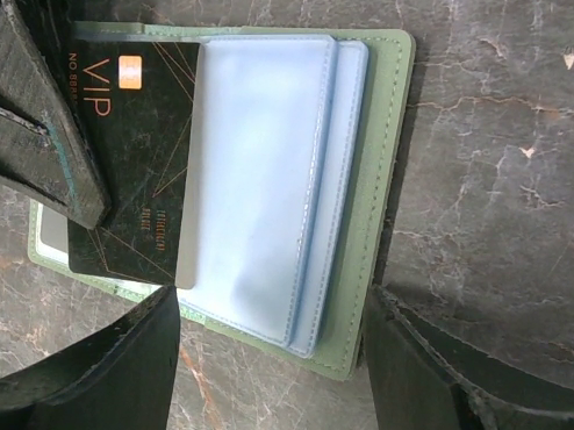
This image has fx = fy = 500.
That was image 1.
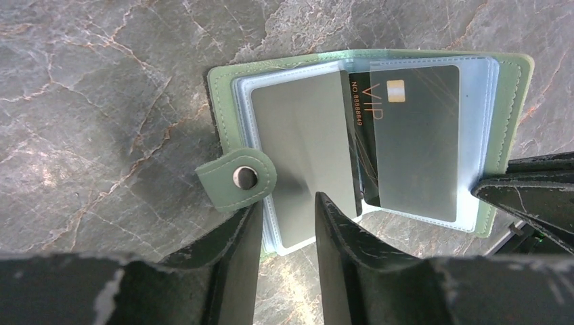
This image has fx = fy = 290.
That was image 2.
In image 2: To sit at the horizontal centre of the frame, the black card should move left.
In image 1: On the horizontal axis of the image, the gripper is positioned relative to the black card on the right.
